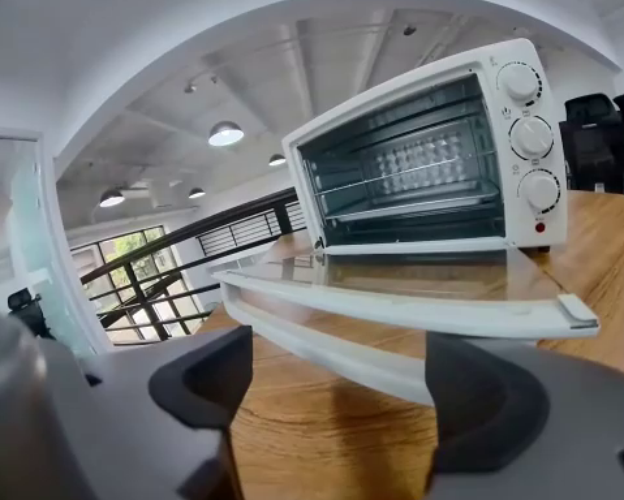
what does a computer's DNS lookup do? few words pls Turns domain names into IP addresses
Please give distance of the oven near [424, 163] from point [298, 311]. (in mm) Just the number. 431
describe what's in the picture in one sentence A gripper with two dark fingers faces a toaster oven with its door open on a wooden surface, inside a room with hanging lamps and a black railing.
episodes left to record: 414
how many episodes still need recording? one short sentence There are 414 episodes left to record.
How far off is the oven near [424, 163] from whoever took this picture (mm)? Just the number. 402
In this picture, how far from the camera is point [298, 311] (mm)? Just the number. 247
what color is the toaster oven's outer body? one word White
